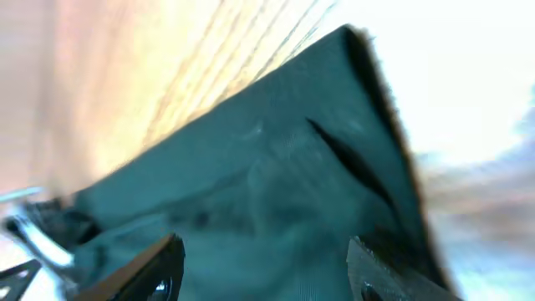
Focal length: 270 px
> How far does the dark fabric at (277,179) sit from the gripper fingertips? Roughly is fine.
2 in
